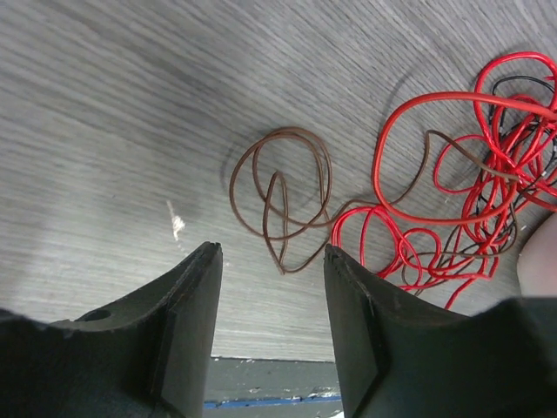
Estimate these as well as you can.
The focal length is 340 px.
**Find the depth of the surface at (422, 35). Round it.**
14 cm

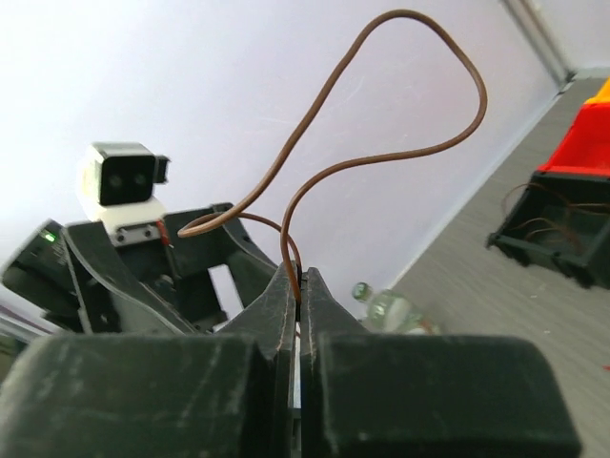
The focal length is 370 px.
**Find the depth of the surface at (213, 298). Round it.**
30 cm

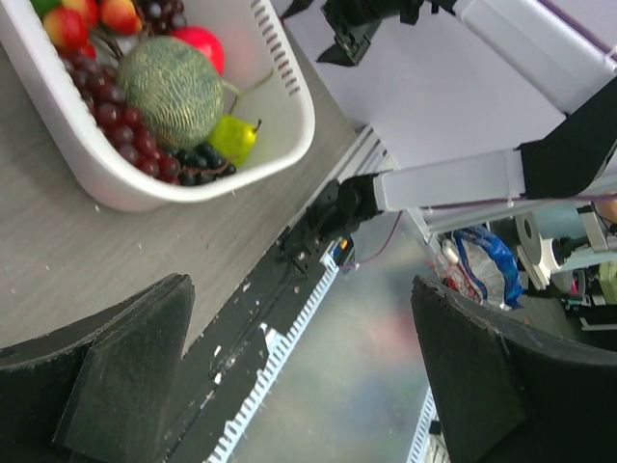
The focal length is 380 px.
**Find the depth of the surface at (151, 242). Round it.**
45 cm

